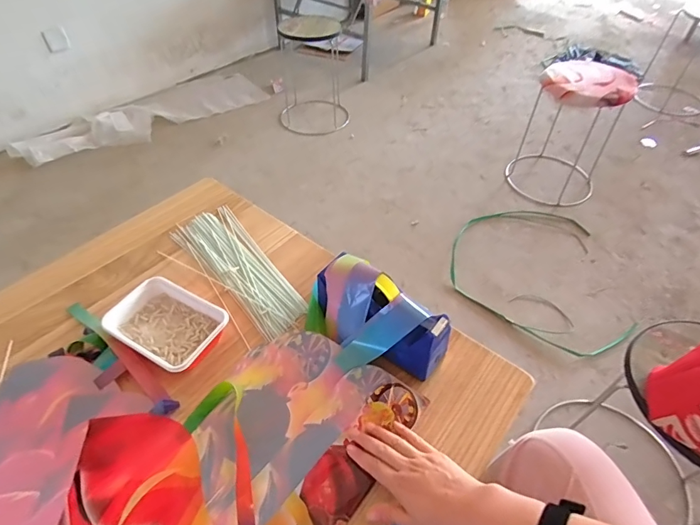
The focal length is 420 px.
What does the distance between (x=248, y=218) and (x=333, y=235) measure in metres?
0.698

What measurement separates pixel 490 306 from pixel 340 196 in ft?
2.317

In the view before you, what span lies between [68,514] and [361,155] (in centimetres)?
160.8

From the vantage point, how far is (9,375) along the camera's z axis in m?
0.593

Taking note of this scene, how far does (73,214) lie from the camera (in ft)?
5.030

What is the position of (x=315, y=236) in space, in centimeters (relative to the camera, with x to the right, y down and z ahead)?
(-12.7, -9.6, 152.8)

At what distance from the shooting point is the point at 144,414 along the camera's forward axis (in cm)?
56.5

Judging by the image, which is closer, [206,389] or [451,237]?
[206,389]

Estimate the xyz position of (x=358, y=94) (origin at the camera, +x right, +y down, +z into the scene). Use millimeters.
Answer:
(45, -936, 2320)

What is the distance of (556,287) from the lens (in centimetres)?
137.4

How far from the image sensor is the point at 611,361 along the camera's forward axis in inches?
45.38

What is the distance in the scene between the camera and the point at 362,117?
213.5 centimetres

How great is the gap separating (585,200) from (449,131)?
688mm

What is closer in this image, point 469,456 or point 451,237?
point 469,456

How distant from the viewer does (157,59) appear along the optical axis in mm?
2219

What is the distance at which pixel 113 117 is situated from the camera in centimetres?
190.9

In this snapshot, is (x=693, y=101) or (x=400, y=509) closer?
(x=400, y=509)

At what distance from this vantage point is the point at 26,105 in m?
1.848

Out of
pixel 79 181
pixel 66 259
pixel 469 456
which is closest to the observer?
pixel 469 456

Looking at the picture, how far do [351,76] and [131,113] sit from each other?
1209 mm

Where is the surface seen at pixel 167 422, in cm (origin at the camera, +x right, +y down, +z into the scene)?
(-24.4, 21.4, 55.6)

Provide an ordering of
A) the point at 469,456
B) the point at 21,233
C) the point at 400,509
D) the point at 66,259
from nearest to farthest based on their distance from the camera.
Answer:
the point at 400,509 → the point at 469,456 → the point at 66,259 → the point at 21,233

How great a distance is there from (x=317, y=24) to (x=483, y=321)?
1441mm
